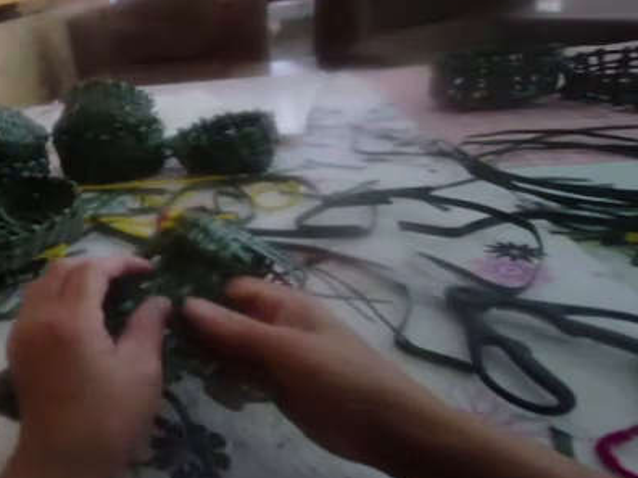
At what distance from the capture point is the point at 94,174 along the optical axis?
707mm

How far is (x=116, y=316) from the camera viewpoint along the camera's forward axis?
0.298 m

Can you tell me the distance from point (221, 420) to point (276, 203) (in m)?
0.343

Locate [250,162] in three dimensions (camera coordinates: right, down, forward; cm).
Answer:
(-7.5, -13.0, 71.1)

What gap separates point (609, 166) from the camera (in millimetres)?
782

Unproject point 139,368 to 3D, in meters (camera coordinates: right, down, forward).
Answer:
(-0.079, 0.084, 0.251)

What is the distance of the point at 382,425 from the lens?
0.286 meters

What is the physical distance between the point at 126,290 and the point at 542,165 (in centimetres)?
61.3

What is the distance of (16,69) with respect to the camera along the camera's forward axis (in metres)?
1.441

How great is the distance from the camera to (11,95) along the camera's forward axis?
56.81 inches

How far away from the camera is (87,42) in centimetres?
161.8

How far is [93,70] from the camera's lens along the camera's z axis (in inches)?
69.27

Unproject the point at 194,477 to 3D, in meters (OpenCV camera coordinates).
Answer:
(-0.076, 0.194, 0.358)

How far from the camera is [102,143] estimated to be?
672mm
